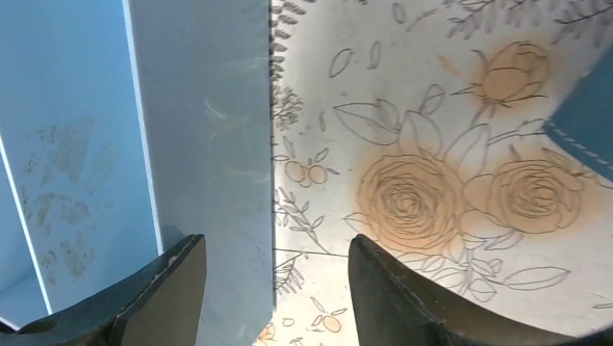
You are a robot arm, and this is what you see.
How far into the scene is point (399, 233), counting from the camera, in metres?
0.177m
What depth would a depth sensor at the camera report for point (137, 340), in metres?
0.078m
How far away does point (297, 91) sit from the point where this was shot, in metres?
0.175m
